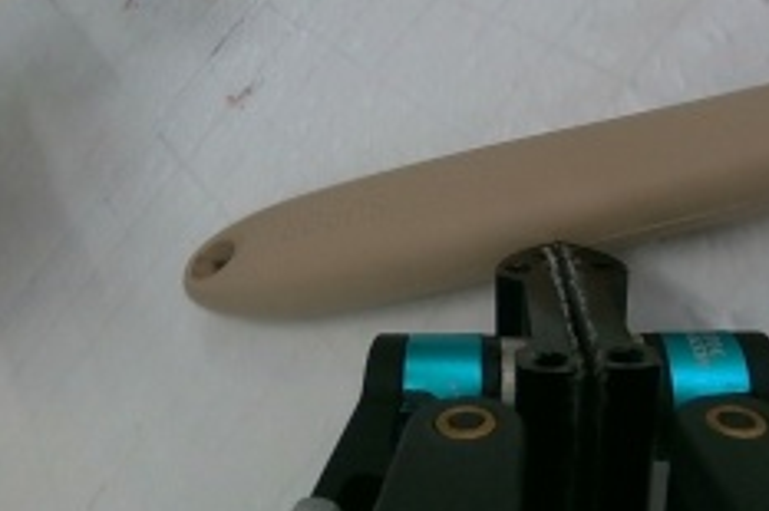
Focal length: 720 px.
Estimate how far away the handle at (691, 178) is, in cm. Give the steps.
Physical span ≈ 1.8 cm
Opposite edges: (675, 108), (703, 227)
Span in pixels = sqrt((703 - 675)^2 + (227 - 108)^2) = 122 px
Distance = focal length * physical span / span in pixels = 720 * 1.8 / 122 = 10.6 cm
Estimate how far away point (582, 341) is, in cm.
8.0
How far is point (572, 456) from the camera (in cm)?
7.4
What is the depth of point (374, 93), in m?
0.158
